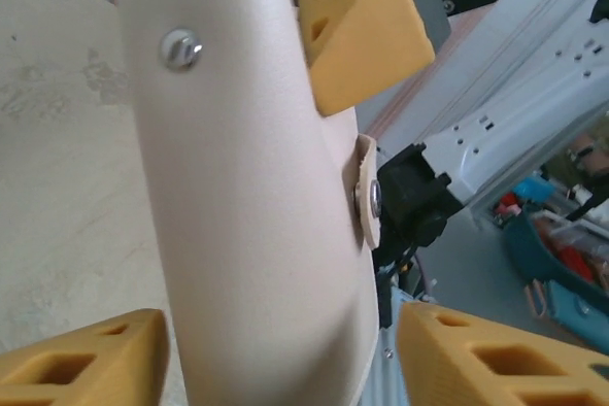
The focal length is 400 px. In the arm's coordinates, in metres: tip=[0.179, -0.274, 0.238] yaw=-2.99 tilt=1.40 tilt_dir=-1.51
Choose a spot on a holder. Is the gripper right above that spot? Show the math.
Holder: at (248, 188)
Where the gripper would land: (278, 321)
Gap right in the image: about -0.023 m
Gap up in the image: about 0.001 m
Image right, in the arm's axes = (cos(yaw), sin(yaw)) = (cos(-2.99), sin(-2.99)) = (-0.989, -0.151)
Image up, in the arm's axes = (-sin(yaw), cos(yaw)) = (0.151, -0.989)
Move = gap right * image right + gap up * image up = -0.023 * (-0.989, -0.151) + 0.001 * (0.151, -0.989) = (0.023, 0.002) m
Goal = tip + move = (0.179, -0.274) + (0.023, 0.002) = (0.202, -0.272) m
Length of the move = sqrt(0.023^2 + 0.002^2) = 0.023 m
Lined up (within 0.02 m)? 0.023 >= 0.02, so no
